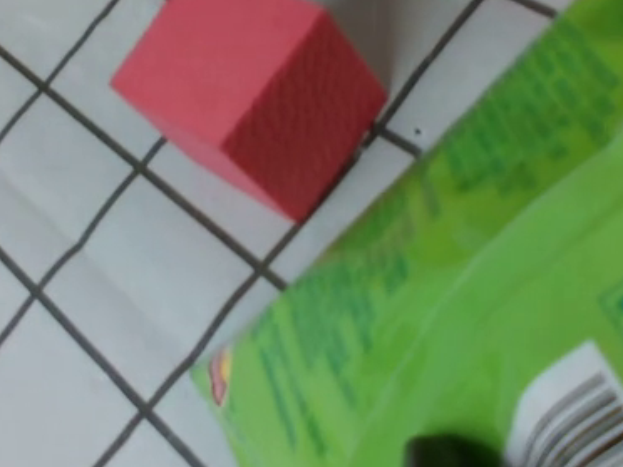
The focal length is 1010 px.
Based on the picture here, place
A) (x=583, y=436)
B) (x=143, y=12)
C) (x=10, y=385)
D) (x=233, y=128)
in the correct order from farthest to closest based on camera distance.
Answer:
(x=143, y=12) > (x=10, y=385) > (x=233, y=128) > (x=583, y=436)

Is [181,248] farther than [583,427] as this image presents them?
Yes

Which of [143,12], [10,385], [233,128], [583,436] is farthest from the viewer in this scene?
[143,12]

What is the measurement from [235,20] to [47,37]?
9.7 cm

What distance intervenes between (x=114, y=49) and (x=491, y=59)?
103 mm

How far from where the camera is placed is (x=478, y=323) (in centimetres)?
11.3

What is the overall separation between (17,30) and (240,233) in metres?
0.106

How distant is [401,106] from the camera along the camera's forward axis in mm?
223

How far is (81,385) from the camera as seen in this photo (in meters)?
0.229

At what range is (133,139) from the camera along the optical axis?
251 mm

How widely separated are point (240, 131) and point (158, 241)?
5.2 cm

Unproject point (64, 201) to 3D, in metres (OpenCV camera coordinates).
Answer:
(-0.062, -0.008, 0.253)

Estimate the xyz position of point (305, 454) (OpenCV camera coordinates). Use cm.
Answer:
(-0.1, 3.1, 14.3)

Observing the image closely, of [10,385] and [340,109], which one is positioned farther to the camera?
[10,385]

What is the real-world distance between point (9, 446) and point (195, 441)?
0.049 meters

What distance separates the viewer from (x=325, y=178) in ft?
0.723

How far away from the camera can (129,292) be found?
23.3 cm

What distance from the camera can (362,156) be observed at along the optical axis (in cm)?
22.2

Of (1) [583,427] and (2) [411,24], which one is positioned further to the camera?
(2) [411,24]

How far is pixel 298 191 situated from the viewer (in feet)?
0.709

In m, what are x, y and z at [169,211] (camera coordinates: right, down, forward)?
(-0.033, -0.005, 0.238)

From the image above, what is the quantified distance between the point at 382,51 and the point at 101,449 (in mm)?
108

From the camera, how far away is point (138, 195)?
0.244m
